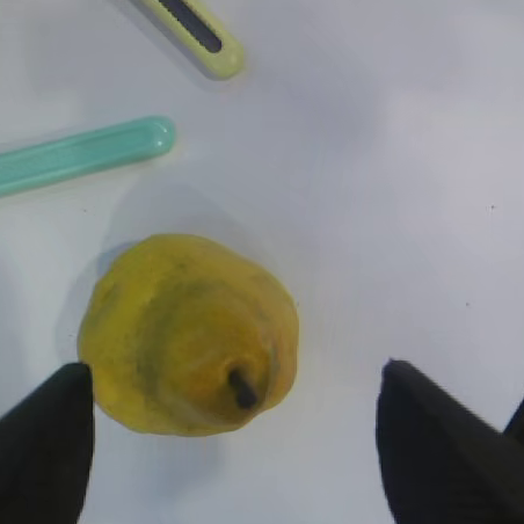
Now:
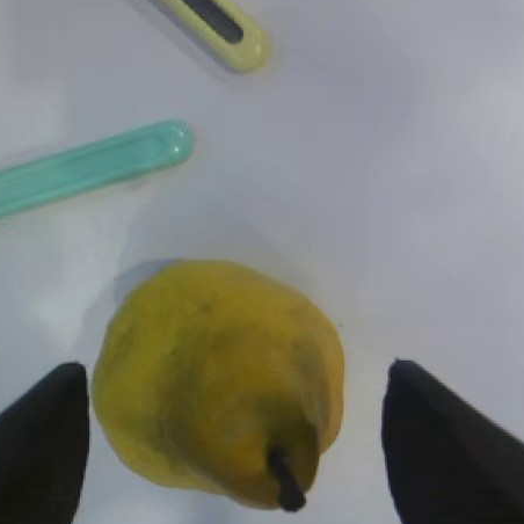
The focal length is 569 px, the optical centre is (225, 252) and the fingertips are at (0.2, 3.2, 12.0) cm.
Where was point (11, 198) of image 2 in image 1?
[10, 177]
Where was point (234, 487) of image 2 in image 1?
[199, 402]
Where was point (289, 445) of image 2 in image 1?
[246, 368]
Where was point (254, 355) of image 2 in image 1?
[221, 301]
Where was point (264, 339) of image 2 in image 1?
[230, 292]
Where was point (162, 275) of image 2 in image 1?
[144, 243]
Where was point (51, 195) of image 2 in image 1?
[47, 176]
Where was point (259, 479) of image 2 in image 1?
[220, 390]
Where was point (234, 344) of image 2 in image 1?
[204, 293]
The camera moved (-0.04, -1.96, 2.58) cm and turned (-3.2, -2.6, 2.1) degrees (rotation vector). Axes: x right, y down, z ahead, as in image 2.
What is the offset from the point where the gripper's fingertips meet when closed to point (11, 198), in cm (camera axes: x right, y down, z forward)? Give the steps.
Match in image 1: (10, 177)
Lens distortion: small
With the camera's turn undone = (10, 177) rotated by (3.2, 2.6, -2.1) degrees = (34, 153)
Parallax in y = 153 − 198 = -45 px
Pixels from centre = 153 − 252 = -99 px
Depth = (focal length × move down − pixels from centre × move ahead) ÷ parallax = (569 × (-1.96) − (-99) × 2.58) ÷ (-45) = (-1115.24 − (-255.42)) ÷ (-45) = -859.82 ÷ (-45) = 19.1 cm
Right of the camera = (x − centre x) × depth ÷ focal length = (11 − 225) × 19.1 ÷ 569 = -7.2 cm
Down from the camera = (y − centre y) × depth ÷ focal length = (198 − 252) × 19.1 ÷ 569 = -1.8 cm
From the fingertips = (right, down, depth) − fingertips = (-7.2, -1.8, 19.1) − (0.2, 3.2, 12.0) = (-7.4, -5.0, 7.1) cm
Would the fingertips close on that exact spot? no
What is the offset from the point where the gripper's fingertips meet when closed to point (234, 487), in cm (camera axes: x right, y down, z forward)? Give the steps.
Match in image 1: (199, 402)
Lens distortion: small
With the camera's turn undone = (199, 402) rotated by (3.2, 2.6, -2.1) degrees = (230, 369)
Parallax in y = 369 − 487 = -118 px
Pixels from centre = 369 − 252 = 117 px
Depth = (focal length × move down − pixels from centre × move ahead) ÷ parallax = (569 × (-1.96) − 117 × 2.58) ÷ (-118) = (-1115.24 − 301.86) ÷ (-118) = -1417.1 ÷ (-118) = 12.0 cm
Right of the camera = (x − centre x) × depth ÷ focal length = (234 − 225) × 12.0 ÷ 569 = 0.2 cm
Down from the camera = (y − centre y) × depth ÷ focal length = (487 − 252) × 12.0 ÷ 569 = 5.0 cm
From the fingertips = (right, down, depth) − fingertips = (0.2, 5.0, 12.0) − (0.2, 3.2, 12.0) = (0.0, 1.8, 0.0) cm
Would the fingertips close on that exact spot? maybe
